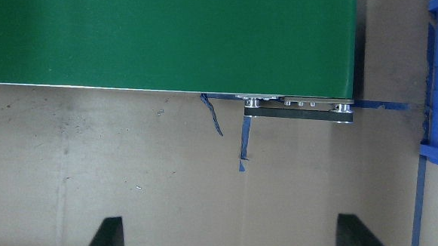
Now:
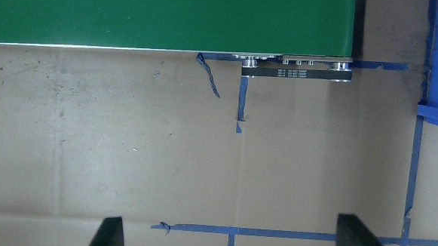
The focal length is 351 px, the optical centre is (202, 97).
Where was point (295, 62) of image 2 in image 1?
[296, 103]
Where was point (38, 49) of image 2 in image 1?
[46, 87]
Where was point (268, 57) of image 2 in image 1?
[270, 98]
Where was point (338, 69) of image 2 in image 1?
[340, 110]
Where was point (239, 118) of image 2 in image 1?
[242, 157]
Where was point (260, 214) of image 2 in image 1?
out of view
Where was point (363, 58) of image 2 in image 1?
[365, 98]
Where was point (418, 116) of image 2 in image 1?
[421, 156]
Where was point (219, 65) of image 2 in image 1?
[222, 104]
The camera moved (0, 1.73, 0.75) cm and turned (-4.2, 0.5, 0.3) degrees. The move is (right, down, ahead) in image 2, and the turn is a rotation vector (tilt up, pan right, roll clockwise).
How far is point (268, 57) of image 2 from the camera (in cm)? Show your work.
Match in image 1: (270, 98)
Lens distortion: small
Without the rotation = (270, 98) rotated by (4.2, -0.5, -0.3) degrees = (267, 72)
Disparity in y = 72 - 57 = 15 px
Pixels from centre = 72 - 97 = -25 px
Depth = (focal length * move down - pixels from centre * move ahead) / disparity = (351 * 1.73 - (-25) * 0.75) / 15 = (607.23 - (-18.75)) / 15 = 625.98 / 15 = 41.7 cm
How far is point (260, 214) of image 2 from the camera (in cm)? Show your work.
Match in image 1: out of view, so can't triangulate
Estimated depth ≈ 48.1 cm
